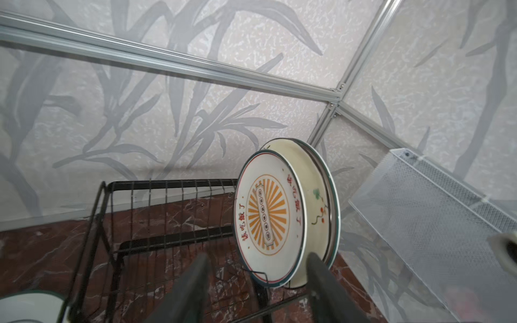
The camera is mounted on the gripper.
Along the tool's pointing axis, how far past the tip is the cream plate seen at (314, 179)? 0.125m
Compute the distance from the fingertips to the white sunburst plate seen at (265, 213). 0.191m
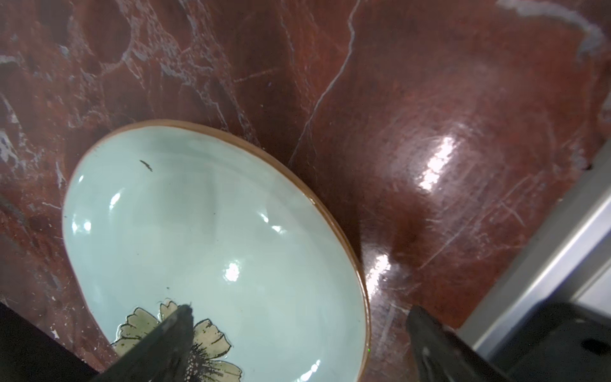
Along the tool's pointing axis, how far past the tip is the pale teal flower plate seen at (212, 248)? 0.043m
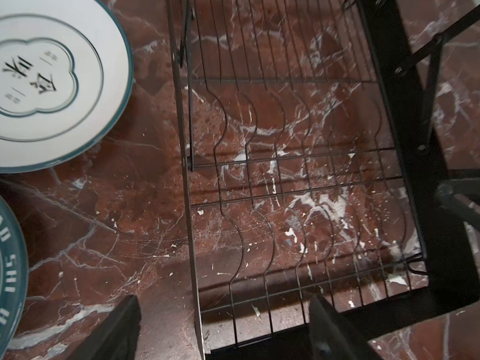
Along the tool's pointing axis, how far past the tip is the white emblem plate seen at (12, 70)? 0.192m
